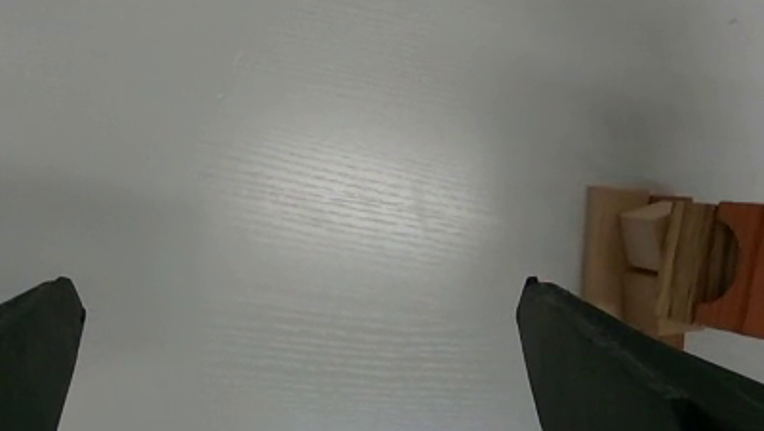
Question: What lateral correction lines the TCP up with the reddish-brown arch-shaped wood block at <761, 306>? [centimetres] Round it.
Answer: 20 centimetres to the right

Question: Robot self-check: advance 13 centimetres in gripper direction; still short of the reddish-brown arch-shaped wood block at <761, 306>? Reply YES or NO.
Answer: NO

